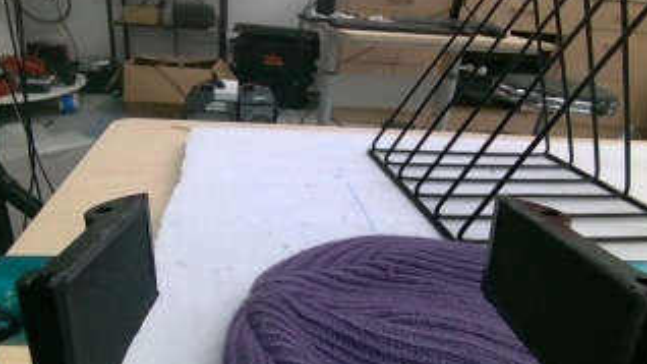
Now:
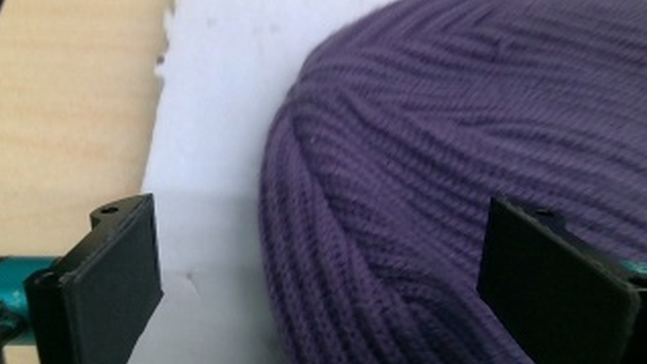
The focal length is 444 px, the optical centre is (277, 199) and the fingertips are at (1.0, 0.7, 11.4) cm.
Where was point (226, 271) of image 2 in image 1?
out of view
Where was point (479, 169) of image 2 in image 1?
[386, 344]
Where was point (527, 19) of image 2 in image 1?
[402, 255]
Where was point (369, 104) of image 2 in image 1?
[303, 305]
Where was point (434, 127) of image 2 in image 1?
[351, 318]
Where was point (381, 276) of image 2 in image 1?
out of view
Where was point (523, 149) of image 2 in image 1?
[415, 330]
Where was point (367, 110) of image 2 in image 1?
[302, 308]
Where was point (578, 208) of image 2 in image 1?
out of view
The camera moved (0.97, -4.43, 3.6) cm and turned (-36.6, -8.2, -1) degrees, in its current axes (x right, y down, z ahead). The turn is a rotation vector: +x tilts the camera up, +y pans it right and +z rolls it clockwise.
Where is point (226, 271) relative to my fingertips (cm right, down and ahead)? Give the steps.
In image 1: out of view, so can't triangulate
Depth: about 13.6 cm
Right of the camera = (x - centre x) * depth / focal length = (226 - 277) * 13.6 / 444 = -1.6 cm
Down from the camera = (y - centre y) * depth / focal length = (271 - 199) * 13.6 / 444 = 2.2 cm
From the fingertips = (right, down, depth) - fingertips = (-1.6, 2.2, 13.6) - (1.0, 0.7, 11.4) = (-2.6, 1.5, 2.2) cm
Between the fingers? no
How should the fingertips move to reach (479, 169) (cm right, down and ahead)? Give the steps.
In image 1: (386, 344)
Lens distortion: small
With the camera's turn undone = (386, 344) rotated by (36.6, 8.2, 1) degrees = (458, 52)
Shift in y = 52 - 169 = -117 px
Pixels from centre = 52 - 199 = -147 px
Depth = (focal length * move down - pixels from centre * move ahead) / shift = (444 * (-4.43) - (-147) * 3.6) / (-117) = (-1966.92 - (-529.2)) / (-117) = -1437.72 / (-117) = 12.3 cm
Right of the camera = (x - centre x) * depth / focal length = (479 - 277) * 12.3 / 444 = 5.6 cm
Down from the camera = (y - centre y) * depth / focal length = (169 - 199) * 12.3 / 444 = -0.8 cm
From the fingertips = (right, down, depth) - fingertips = (5.6, -0.8, 12.3) - (1.0, 0.7, 11.4) = (4.6, -1.5, 0.9) cm
Between the fingers? maybe
